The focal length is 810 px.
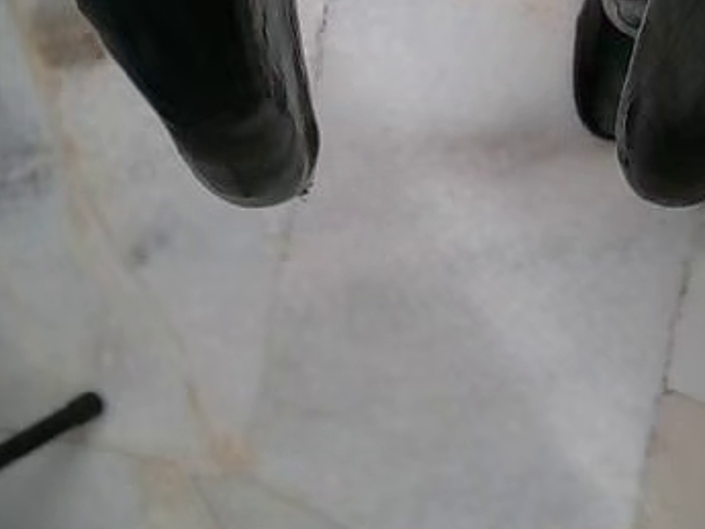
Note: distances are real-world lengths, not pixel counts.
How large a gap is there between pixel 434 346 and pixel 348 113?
0.19 metres

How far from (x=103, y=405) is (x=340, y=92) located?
33.0cm

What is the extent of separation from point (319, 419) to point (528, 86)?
1.016 feet

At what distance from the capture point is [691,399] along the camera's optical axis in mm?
590

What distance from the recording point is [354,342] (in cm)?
65.4

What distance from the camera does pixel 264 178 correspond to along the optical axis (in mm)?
94

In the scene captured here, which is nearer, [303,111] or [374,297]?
[303,111]

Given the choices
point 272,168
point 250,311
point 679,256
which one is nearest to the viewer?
point 272,168

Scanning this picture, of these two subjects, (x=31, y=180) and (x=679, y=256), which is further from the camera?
(x=31, y=180)

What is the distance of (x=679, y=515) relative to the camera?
601mm

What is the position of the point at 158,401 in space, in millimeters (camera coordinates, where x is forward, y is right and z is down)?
(703, -158, 113)

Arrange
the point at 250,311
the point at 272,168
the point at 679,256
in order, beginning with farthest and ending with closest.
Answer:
the point at 250,311 > the point at 679,256 > the point at 272,168

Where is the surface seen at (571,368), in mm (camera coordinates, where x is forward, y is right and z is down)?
(610, 167, 79)

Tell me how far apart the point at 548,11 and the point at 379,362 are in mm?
299

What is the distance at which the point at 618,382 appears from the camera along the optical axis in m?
0.60

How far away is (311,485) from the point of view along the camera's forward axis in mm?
672

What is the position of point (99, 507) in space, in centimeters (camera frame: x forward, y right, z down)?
(72.5, -21.1, 20.5)

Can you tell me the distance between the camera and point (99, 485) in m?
0.72

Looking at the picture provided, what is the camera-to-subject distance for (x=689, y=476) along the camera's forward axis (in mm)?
596

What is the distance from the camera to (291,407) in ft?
2.21

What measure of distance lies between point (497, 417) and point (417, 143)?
22.1 cm

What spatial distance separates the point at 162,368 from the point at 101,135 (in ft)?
0.66
